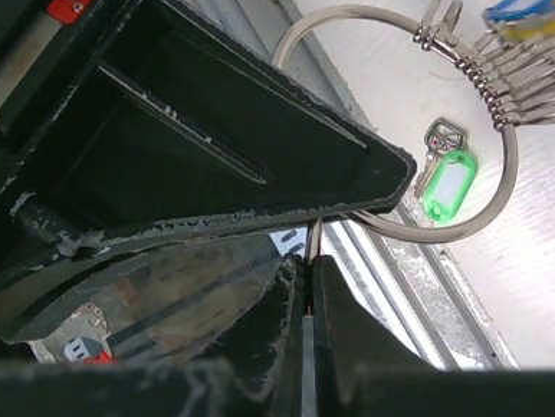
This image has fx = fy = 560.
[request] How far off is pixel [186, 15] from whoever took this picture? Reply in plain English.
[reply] Pixel [186, 15] lies at roughly 13.5 centimeters from the camera.
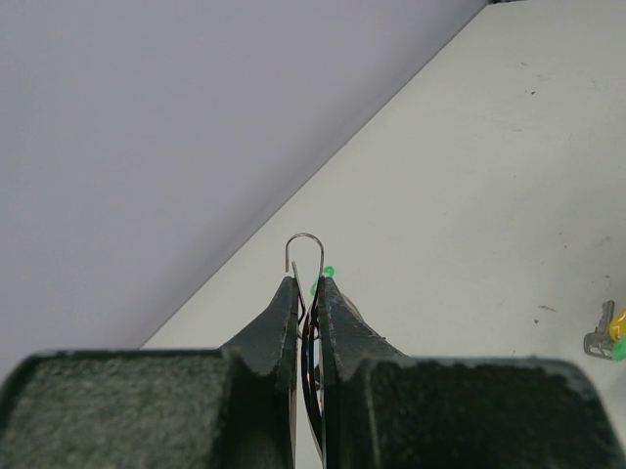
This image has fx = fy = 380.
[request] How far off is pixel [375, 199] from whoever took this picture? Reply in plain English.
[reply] Pixel [375, 199] lies at roughly 58.2 centimeters from the camera.
